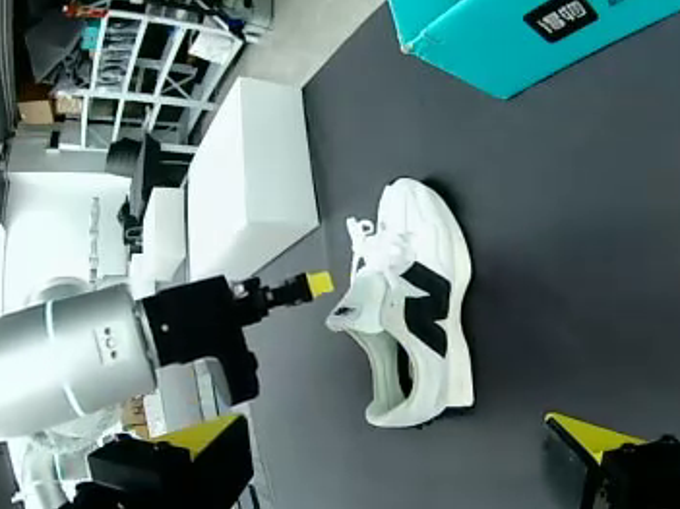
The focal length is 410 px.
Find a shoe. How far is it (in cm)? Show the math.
Pixel: (409, 260)
Edge pixels: (398, 180), (402, 426)
Size in pixels = sqrt((402 - 398)^2 + (426 - 180)^2) = 246 px
Real size: about 28.4 cm
Depth = focal length * real size / size in pixels = 410 * 28.4 / 246 = 47.3 cm
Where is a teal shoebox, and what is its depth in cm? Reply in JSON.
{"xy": [586, 8], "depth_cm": 27.0}
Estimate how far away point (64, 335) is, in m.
0.222
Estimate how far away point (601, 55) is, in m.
0.329
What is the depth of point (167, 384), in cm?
201.1
